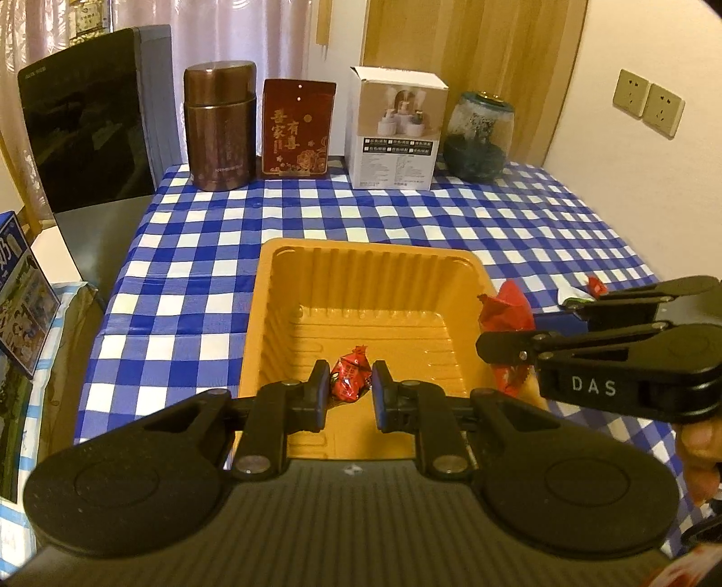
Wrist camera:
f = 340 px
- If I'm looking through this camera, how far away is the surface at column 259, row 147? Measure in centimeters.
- 50.0 centimeters.
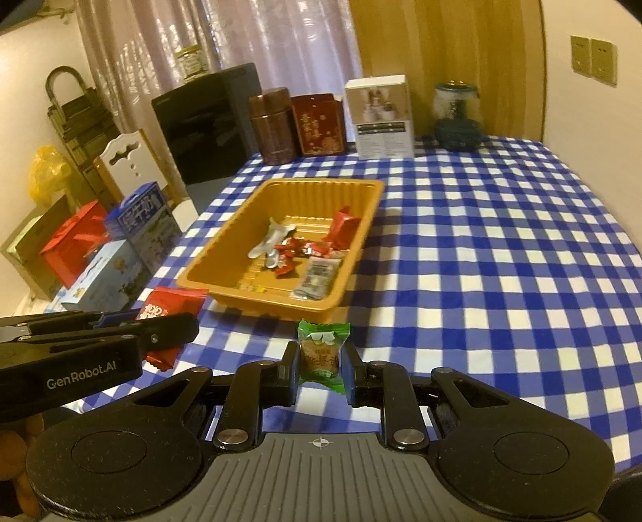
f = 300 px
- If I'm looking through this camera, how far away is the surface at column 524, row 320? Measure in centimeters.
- 28.5 centimeters.
